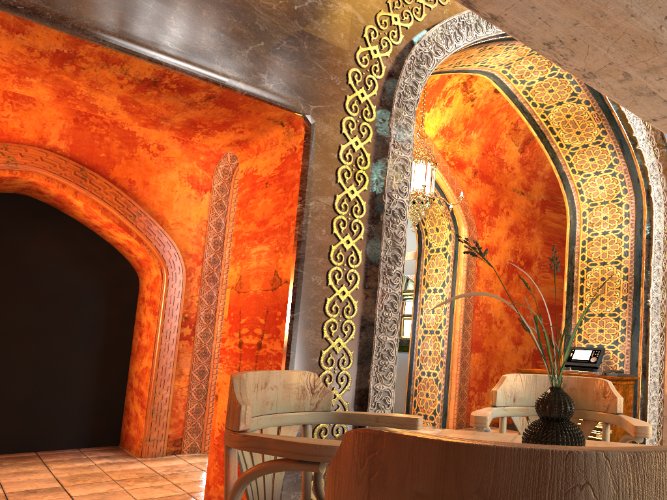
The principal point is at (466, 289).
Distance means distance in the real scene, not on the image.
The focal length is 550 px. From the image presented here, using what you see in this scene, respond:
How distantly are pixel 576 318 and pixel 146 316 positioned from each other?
5.03 meters

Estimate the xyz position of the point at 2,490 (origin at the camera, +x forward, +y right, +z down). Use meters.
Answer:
(4.39, -3.65, 1.59)

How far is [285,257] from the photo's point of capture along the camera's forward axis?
360 centimetres

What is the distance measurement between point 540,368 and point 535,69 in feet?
18.6

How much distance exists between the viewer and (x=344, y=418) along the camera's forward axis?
2.27 meters

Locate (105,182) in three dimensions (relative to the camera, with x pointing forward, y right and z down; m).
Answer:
(5.49, -3.60, -1.06)

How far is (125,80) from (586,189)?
5.26m

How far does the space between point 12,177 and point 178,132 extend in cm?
232

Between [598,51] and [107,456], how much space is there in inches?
237

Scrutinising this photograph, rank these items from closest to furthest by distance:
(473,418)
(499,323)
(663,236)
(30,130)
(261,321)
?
(473,418) < (261,321) < (30,130) < (663,236) < (499,323)

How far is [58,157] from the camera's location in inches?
206

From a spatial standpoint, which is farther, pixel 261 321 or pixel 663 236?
pixel 663 236

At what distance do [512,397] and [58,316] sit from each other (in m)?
5.51

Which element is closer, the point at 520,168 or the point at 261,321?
the point at 261,321

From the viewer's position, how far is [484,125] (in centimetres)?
893

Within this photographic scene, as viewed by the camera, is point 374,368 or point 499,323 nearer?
point 374,368

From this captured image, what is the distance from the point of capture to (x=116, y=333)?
6252 mm

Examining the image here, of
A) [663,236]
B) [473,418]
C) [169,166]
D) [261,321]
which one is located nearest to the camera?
[473,418]

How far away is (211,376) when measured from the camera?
612cm

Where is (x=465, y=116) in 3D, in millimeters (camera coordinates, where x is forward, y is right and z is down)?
(8626, -76, -2699)

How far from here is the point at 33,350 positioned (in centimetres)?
573

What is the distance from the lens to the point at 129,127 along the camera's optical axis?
224 inches

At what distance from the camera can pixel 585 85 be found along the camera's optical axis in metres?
6.05
